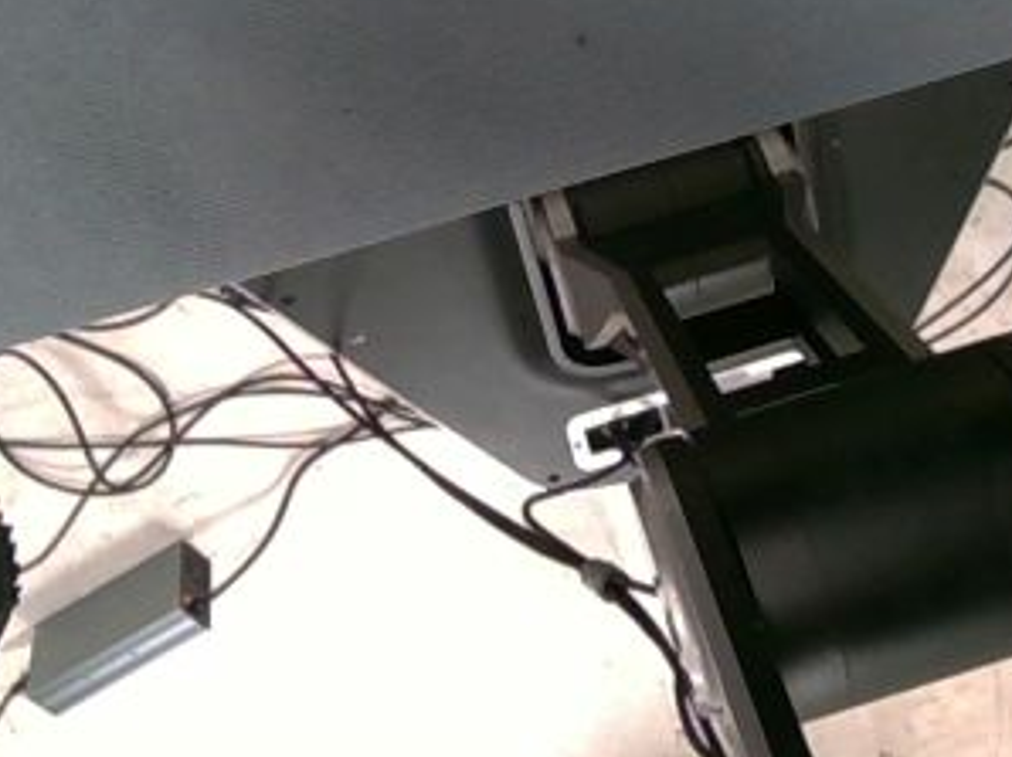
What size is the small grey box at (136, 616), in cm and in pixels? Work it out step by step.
True span ≈ 22.9 cm
Edges: (28, 679), (210, 574)
Apparent span = √((210 − 28)² + (679 − 574)²) = 210 px
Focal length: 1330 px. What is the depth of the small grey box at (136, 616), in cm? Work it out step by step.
Depth = focal length × true span ÷ apparent span = 1330 × 22.9 ÷ 210 = 145.0 cm
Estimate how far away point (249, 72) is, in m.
0.19
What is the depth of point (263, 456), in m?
1.37
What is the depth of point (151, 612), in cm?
137.3
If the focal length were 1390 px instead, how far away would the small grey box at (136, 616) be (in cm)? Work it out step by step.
Depth = focal length × true span ÷ apparent span = 1390 × 22.9 ÷ 210 = 151.6 cm
